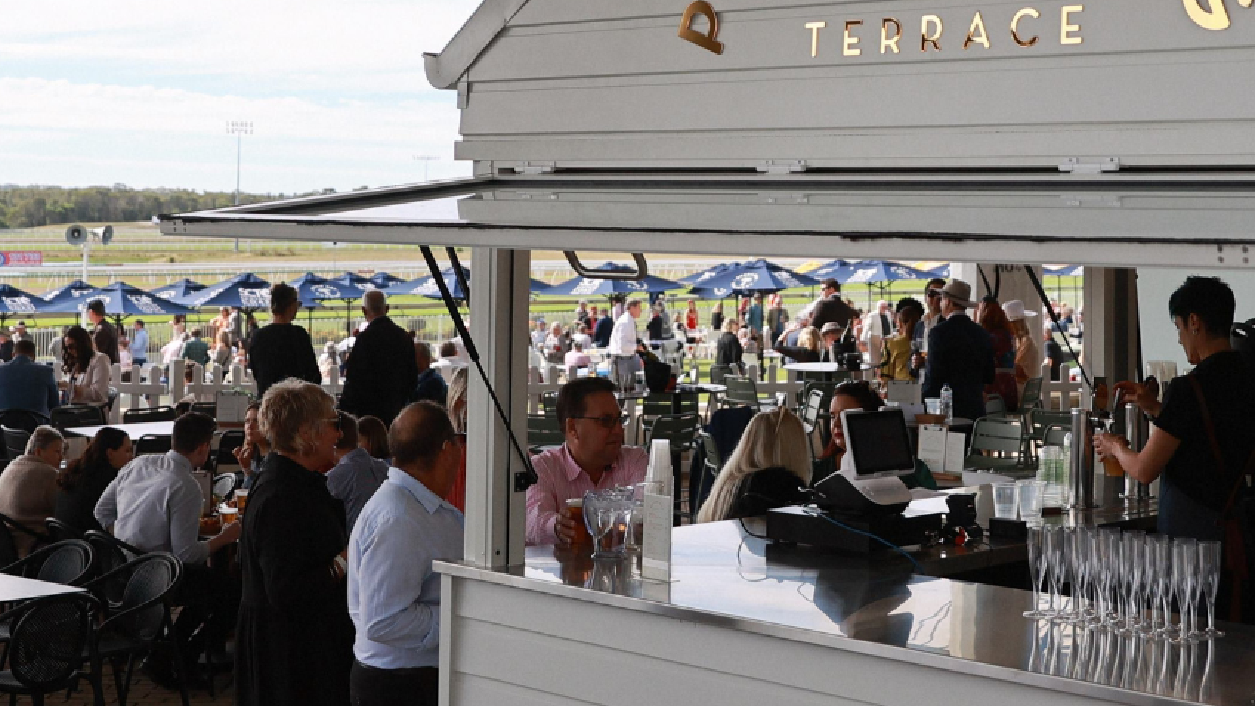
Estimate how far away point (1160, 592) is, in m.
3.914
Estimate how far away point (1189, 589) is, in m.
3.902
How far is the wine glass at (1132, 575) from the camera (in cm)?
393.6
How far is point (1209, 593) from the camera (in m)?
3.941
